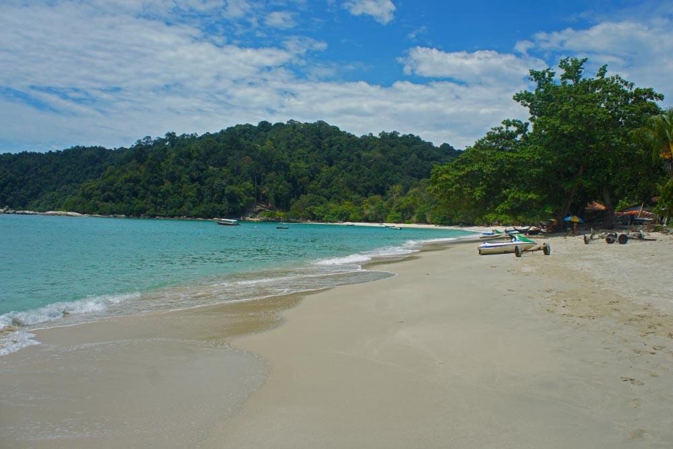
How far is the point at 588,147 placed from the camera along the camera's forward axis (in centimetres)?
3020

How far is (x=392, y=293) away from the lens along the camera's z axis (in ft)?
37.3

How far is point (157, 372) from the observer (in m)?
5.43

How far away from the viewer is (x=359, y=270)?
1738 centimetres

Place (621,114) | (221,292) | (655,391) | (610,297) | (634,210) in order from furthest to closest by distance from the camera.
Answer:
(634,210), (621,114), (221,292), (610,297), (655,391)

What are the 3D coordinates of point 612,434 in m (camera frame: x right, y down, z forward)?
(2.48, 1.89, 3.62)

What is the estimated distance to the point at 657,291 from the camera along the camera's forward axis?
29.6ft

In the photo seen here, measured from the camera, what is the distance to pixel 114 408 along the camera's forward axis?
4383 mm

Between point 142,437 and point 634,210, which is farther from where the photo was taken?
point 634,210

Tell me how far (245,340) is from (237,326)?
3.60 feet

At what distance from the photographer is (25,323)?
842 cm

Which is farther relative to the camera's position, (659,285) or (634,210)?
(634,210)

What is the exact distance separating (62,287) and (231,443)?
12.1 metres

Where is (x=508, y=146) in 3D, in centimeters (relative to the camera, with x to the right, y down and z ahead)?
(1575, -715, 3694)

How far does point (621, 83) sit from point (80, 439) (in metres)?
39.4

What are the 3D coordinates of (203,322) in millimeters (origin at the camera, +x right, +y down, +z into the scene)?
(-2773, 2036, 8414)

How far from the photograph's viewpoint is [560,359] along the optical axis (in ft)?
17.8

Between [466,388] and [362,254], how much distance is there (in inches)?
866

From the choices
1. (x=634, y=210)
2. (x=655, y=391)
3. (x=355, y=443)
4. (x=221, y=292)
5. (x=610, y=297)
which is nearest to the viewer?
(x=355, y=443)

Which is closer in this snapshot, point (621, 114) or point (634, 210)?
point (621, 114)

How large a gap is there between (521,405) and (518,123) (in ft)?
126

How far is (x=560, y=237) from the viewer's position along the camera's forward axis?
93.7 feet

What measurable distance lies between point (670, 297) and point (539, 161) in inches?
987
